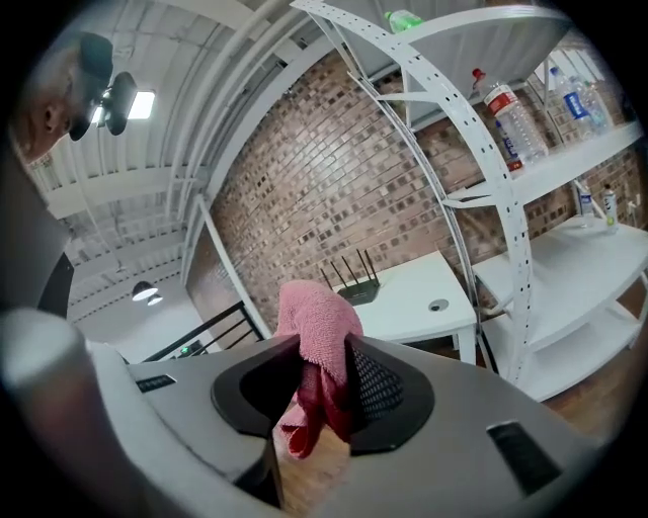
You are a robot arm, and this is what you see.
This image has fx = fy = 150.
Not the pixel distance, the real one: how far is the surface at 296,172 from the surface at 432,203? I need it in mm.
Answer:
988 mm
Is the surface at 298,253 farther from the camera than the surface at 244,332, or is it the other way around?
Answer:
the surface at 244,332
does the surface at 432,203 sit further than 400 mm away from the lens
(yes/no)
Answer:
yes
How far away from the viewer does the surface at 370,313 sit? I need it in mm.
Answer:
616 mm
